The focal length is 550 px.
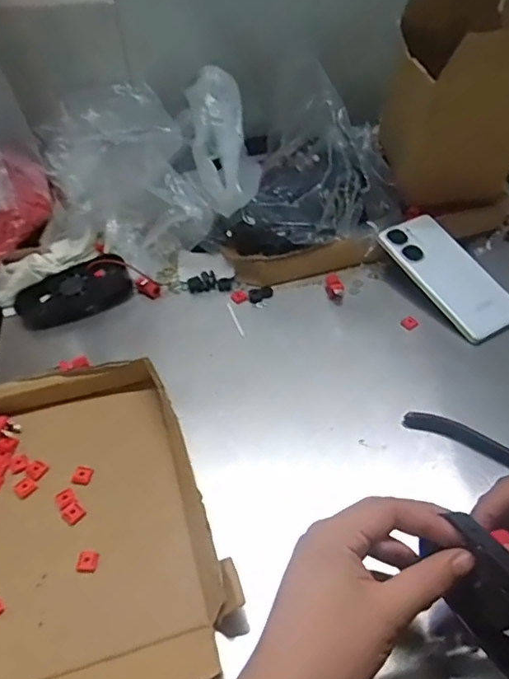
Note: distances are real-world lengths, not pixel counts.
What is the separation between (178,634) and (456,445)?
259mm

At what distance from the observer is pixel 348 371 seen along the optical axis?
52.5 cm

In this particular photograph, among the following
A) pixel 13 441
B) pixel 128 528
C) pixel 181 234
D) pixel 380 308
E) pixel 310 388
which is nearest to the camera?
pixel 128 528

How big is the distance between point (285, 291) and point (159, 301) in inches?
5.27

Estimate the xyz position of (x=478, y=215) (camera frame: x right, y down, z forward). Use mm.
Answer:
(274, -151, 662)

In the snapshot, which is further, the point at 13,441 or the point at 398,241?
the point at 398,241

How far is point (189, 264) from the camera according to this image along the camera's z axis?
61.8cm

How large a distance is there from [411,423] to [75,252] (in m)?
0.41

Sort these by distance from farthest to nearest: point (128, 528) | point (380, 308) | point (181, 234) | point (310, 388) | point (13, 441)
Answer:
point (181, 234), point (380, 308), point (310, 388), point (13, 441), point (128, 528)

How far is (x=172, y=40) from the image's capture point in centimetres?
106.0

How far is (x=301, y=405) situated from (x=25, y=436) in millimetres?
233

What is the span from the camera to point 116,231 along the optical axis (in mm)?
620

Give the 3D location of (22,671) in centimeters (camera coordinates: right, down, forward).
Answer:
(-14.3, 20.6, 33.6)

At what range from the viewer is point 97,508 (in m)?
0.41

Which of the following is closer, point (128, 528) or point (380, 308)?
point (128, 528)

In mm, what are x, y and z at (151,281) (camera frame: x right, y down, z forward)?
(-107, -60, 584)

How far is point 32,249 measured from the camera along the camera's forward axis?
59.6cm

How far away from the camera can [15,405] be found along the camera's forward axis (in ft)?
1.53

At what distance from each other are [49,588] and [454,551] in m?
0.27

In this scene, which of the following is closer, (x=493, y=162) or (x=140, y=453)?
(x=140, y=453)

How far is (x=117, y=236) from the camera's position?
2.037 feet

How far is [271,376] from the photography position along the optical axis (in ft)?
1.67

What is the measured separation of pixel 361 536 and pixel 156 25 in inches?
41.30
